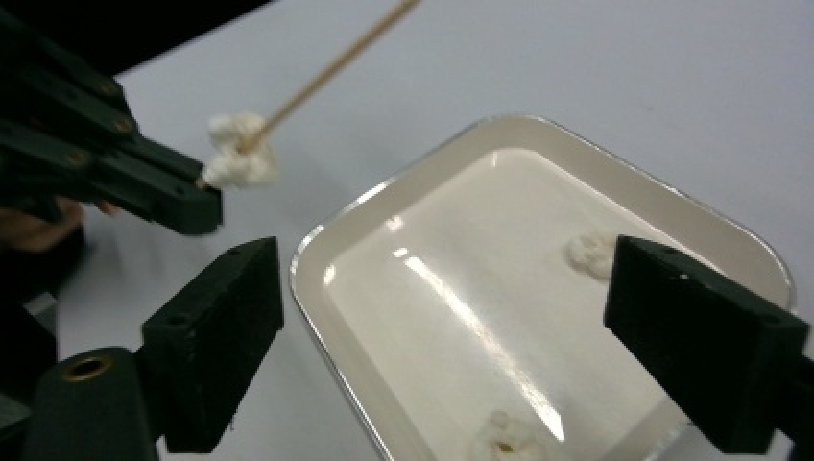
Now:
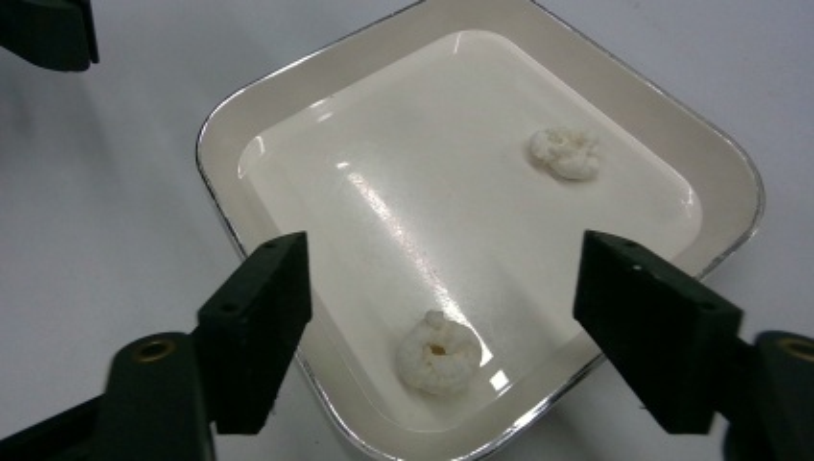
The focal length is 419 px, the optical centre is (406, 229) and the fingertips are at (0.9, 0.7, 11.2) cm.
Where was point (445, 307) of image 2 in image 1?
[508, 406]
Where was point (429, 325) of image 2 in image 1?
[495, 424]
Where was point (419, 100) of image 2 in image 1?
[467, 214]
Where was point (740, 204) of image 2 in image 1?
[774, 295]
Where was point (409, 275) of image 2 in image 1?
[473, 376]
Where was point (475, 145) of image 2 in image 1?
[519, 252]
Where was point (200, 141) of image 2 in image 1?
[292, 272]
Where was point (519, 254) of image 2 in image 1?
[569, 352]
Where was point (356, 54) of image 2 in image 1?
[410, 183]
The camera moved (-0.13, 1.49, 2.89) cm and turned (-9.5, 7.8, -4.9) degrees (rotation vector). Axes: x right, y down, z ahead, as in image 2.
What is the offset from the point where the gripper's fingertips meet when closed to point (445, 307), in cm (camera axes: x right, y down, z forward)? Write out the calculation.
Match in image 1: (508, 406)
Lens distortion: small, but the parallax is too slight for a reliable depth
Depth ≈ 13.1 cm
Right of the camera = (x - centre x) · depth / focal length = (445 - 406) · 13.1 / 419 = 1.2 cm
Down from the camera = (y - centre y) · depth / focal length = (307 - 229) · 13.1 / 419 = 2.4 cm
From the fingertips = (right, down, depth) - fingertips = (1.2, 2.4, 13.1) - (0.9, 0.7, 11.2) = (0.3, 1.7, 1.9) cm
If I closed now, would that point be between the fingertips? no
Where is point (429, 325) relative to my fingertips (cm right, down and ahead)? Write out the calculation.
Match in image 1: (495, 424)
Lens distortion: small, but the parallax is too slight for a reliable depth
Depth ≈ 11.9 cm
Right of the camera = (x - centre x) · depth / focal length = (429 - 406) · 11.9 / 419 = 0.7 cm
Down from the camera = (y - centre y) · depth / focal length = (325 - 229) · 11.9 / 419 = 2.7 cm
From the fingertips = (right, down, depth) - fingertips = (0.7, 2.7, 11.9) - (0.9, 0.7, 11.2) = (-0.2, 2.0, 0.7) cm
If I closed now, would that point be between the fingertips? no
